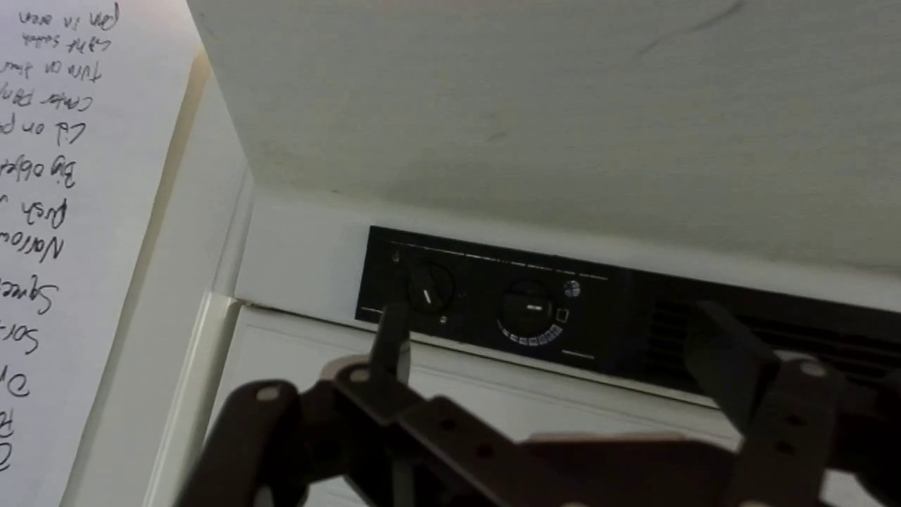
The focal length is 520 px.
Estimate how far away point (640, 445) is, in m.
0.095
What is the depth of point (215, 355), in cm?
30.6
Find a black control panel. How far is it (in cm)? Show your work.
Pixel: (479, 282)
Edge pixels: (621, 378), (639, 270)
Apparent size = sqrt((639 - 621)**2 + (378 - 270)**2) = 109 px
Physical size ~ 5.0 cm
Distance from the camera = focal length * physical size / apparent size = 520 * 5.0 / 109 = 23.9 cm
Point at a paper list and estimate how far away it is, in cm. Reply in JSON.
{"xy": [77, 210], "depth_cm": 33.9}
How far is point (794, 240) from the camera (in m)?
0.205
